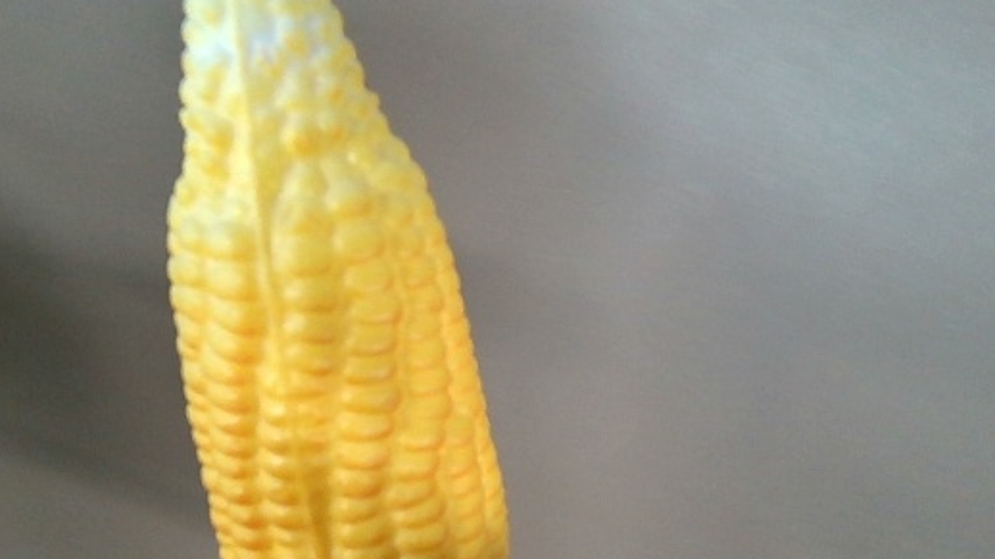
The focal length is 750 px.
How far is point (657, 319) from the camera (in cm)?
28.9
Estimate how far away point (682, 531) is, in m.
0.324
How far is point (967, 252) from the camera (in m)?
0.265
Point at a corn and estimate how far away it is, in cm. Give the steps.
Location: (335, 392)
Edges: (184, 390), (467, 328)
Size in pixels = sqrt((467 - 184)^2 + (390 - 328)^2) = 290 px
Real size: about 4.5 cm
Depth = focal length * real size / size in pixels = 750 * 4.5 / 290 = 11.6 cm
